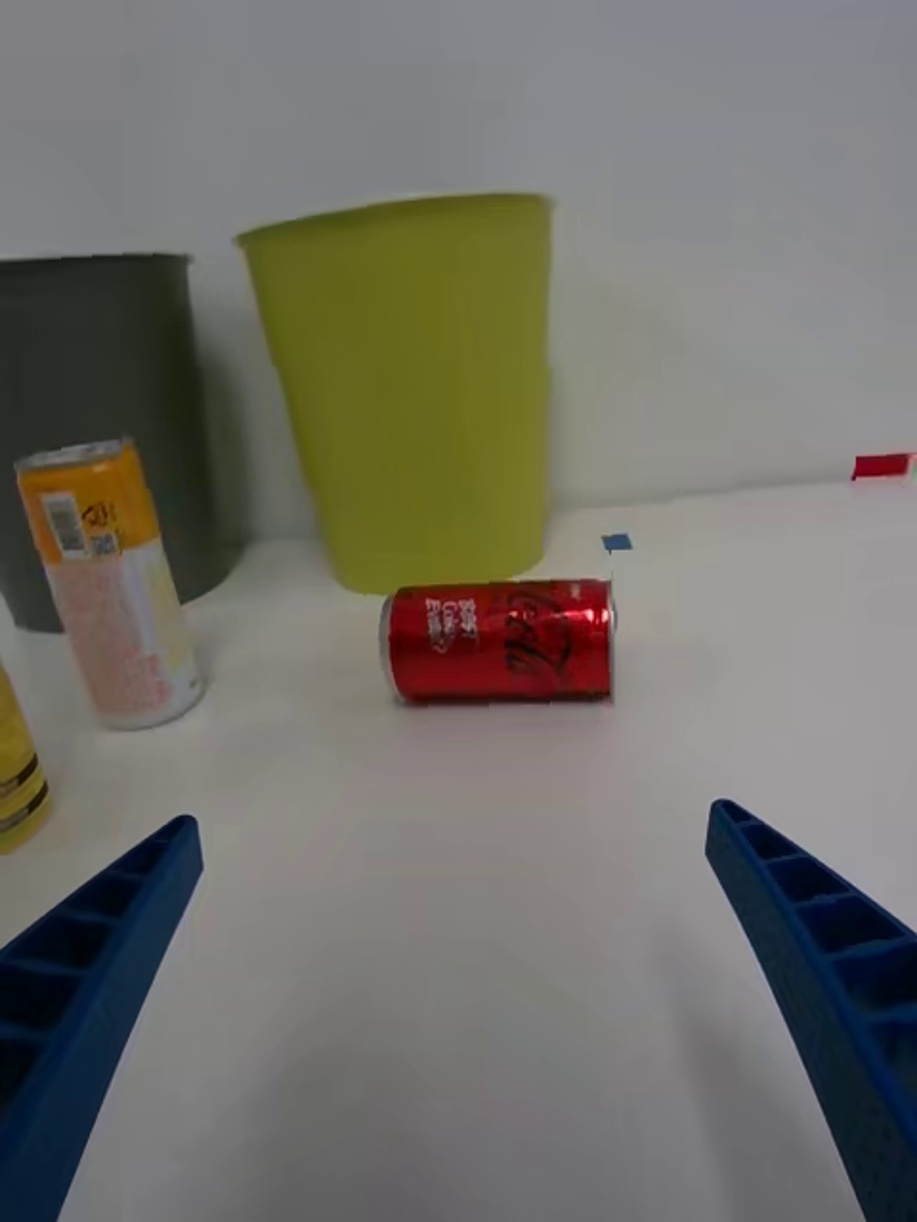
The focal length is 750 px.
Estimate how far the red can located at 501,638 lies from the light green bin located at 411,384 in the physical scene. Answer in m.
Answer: 0.185 m
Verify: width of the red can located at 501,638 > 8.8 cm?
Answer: No
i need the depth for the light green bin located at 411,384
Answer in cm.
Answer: 43.4 cm
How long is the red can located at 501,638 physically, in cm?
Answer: 10.2 cm
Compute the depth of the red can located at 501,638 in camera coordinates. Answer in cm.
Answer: 32.7 cm
